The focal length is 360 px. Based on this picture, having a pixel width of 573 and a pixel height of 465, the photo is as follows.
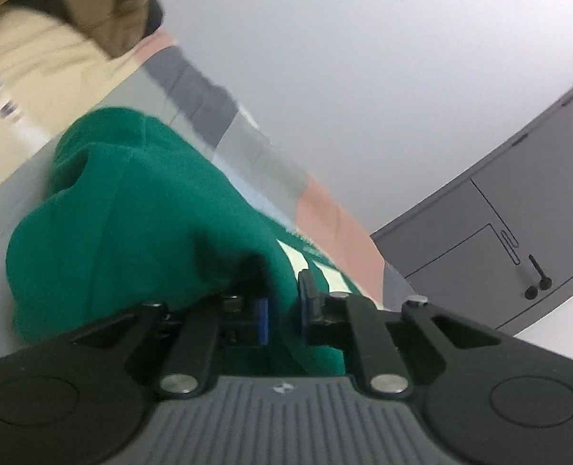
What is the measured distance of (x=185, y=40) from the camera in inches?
48.57

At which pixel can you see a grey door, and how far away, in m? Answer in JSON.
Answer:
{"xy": [548, 206], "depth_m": 1.320}

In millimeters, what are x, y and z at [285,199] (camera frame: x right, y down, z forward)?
(-1, -51, 561)

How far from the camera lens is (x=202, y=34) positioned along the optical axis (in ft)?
4.026

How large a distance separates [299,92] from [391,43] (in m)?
0.444

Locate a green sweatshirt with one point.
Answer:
[134, 220]

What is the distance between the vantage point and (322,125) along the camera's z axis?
5.009 feet

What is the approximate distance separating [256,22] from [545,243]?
1522 millimetres

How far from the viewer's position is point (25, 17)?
283mm

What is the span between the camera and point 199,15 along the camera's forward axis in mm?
1175

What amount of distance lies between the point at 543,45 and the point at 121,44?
5.966 feet

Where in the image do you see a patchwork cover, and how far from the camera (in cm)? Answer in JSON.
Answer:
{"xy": [324, 211], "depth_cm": 65.5}

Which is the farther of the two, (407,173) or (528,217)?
(407,173)

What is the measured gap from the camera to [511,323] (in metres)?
1.215

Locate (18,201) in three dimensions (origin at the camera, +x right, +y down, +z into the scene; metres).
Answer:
(-0.201, -0.020, 0.214)

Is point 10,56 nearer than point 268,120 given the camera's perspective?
Yes

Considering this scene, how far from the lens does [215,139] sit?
49.3 centimetres

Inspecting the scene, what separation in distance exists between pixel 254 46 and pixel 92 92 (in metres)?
1.098

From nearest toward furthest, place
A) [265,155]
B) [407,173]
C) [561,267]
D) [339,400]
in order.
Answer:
[339,400], [265,155], [561,267], [407,173]

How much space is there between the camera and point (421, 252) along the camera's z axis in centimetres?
170.6
